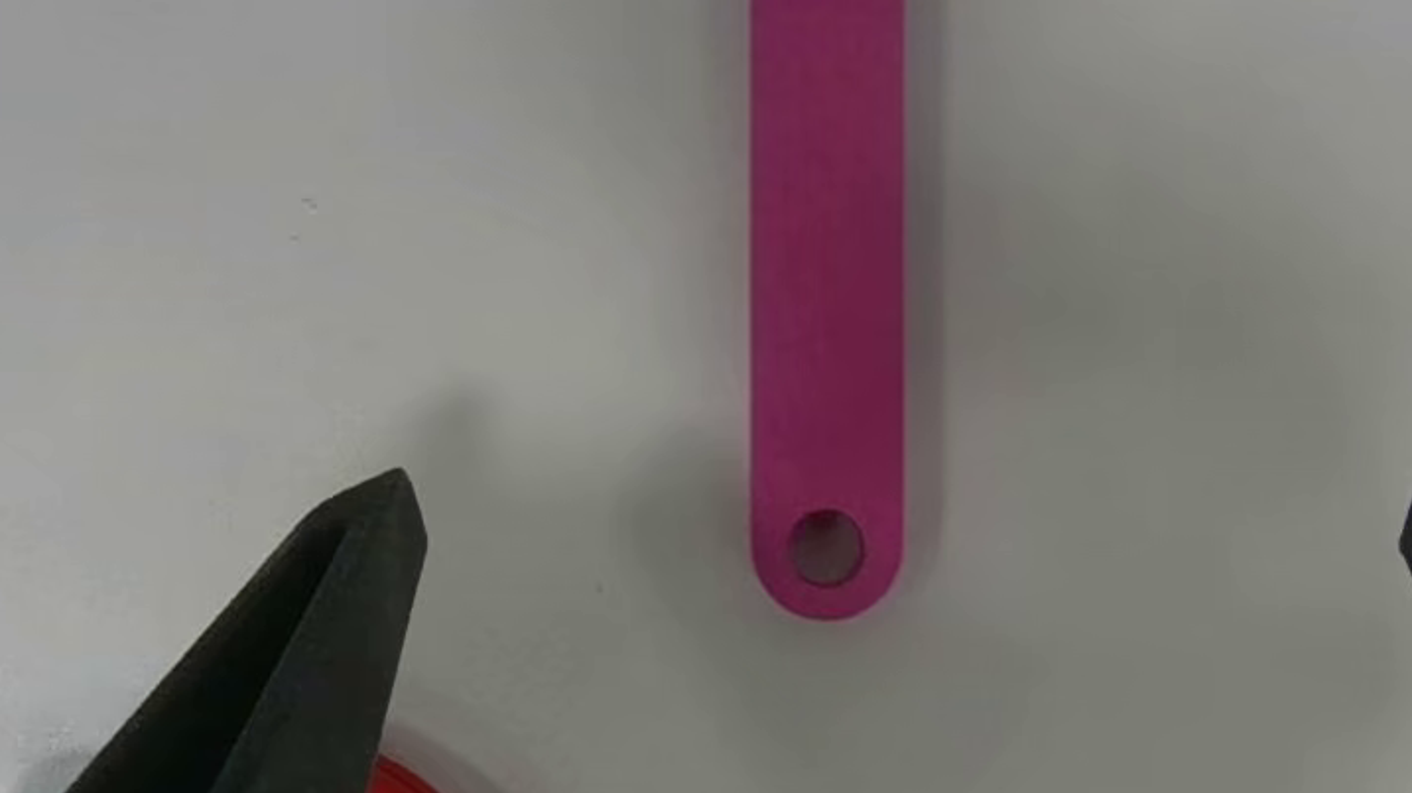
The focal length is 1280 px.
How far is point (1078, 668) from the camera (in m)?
0.161
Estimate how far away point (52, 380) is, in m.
0.160
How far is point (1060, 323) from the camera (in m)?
0.159
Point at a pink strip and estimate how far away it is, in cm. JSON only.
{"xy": [814, 402], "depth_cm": 14.8}
